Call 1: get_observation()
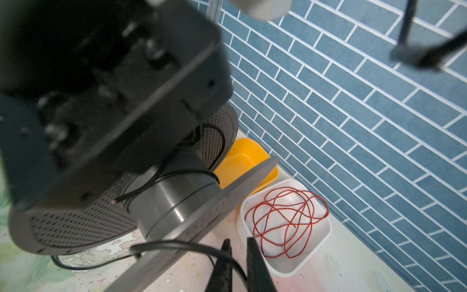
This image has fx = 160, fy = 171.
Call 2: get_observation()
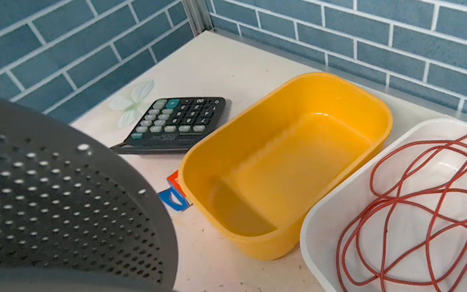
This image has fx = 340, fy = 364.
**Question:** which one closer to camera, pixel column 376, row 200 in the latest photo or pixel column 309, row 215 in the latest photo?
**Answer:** pixel column 309, row 215 in the latest photo

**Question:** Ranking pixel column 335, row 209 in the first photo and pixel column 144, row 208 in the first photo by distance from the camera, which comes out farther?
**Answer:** pixel column 335, row 209 in the first photo

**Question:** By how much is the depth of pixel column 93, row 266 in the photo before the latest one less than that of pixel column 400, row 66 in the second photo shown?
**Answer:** 24.1 centimetres

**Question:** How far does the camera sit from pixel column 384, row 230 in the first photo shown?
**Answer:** ~50.3 centimetres

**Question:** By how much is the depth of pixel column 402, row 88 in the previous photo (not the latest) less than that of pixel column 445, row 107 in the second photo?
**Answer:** 10.1 centimetres

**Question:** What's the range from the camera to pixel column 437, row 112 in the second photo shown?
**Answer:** ~45.3 centimetres

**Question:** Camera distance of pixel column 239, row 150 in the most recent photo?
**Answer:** ~47.1 centimetres

